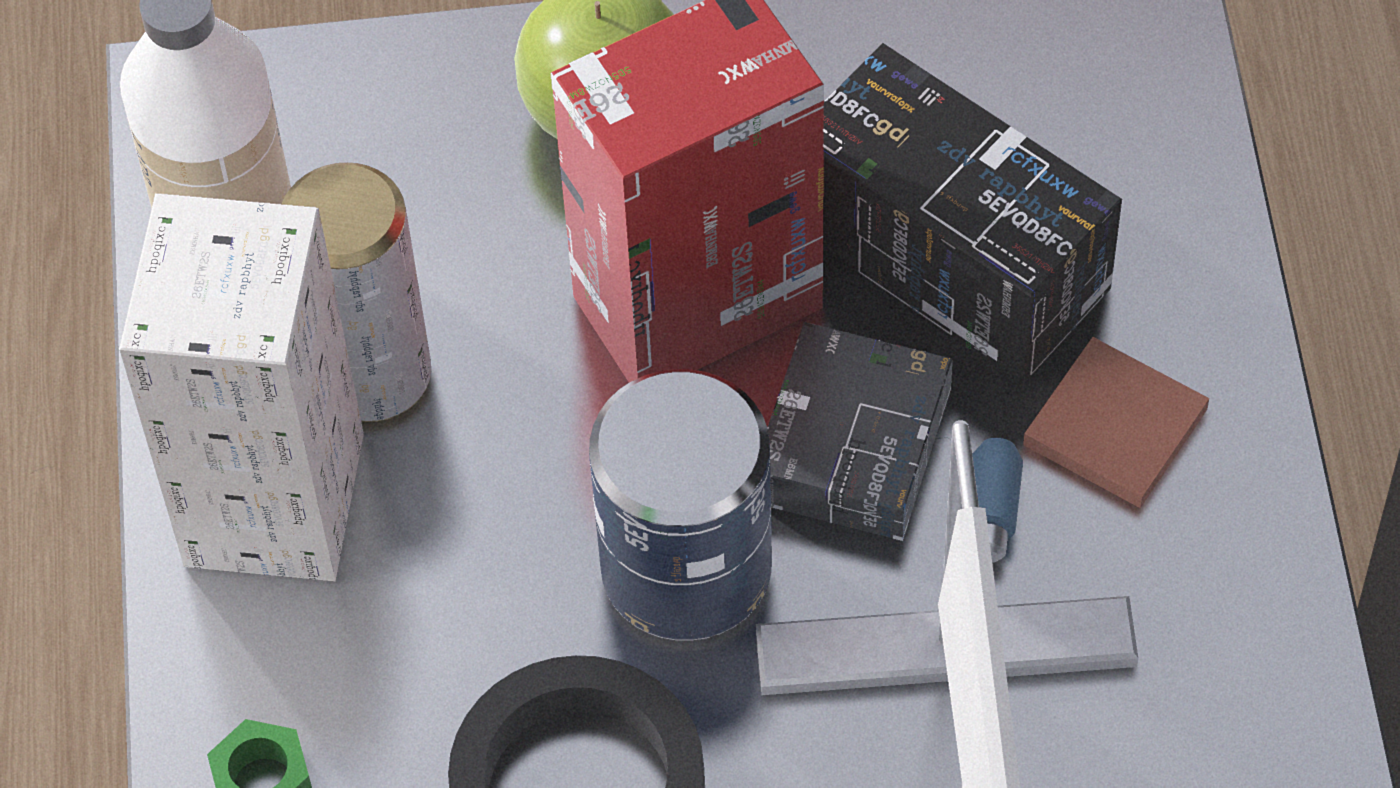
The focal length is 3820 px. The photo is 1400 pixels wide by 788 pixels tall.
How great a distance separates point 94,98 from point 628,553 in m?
1.235

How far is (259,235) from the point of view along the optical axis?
1528 millimetres

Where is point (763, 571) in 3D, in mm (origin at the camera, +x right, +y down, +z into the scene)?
(27, 75, 1621)

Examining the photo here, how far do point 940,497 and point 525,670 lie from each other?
20.3 cm

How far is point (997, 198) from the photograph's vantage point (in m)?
1.658

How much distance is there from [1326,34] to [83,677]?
982 millimetres

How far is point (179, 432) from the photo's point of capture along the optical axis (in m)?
1.555

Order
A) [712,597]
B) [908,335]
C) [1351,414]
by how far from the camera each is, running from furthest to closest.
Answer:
[1351,414] → [908,335] → [712,597]

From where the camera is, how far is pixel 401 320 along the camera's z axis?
1634 millimetres

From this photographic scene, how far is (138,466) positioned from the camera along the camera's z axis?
1686mm

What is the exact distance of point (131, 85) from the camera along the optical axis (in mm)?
1627

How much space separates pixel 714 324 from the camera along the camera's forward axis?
5.509 ft

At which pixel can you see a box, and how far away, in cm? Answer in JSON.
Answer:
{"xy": [962, 214], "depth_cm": 165.4}

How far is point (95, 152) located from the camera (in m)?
2.689

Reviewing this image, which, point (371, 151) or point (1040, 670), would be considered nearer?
point (1040, 670)

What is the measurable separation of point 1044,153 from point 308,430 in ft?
1.152

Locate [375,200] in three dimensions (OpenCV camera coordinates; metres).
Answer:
(-0.135, -0.081, 1.594)

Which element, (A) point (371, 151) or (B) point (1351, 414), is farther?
(B) point (1351, 414)
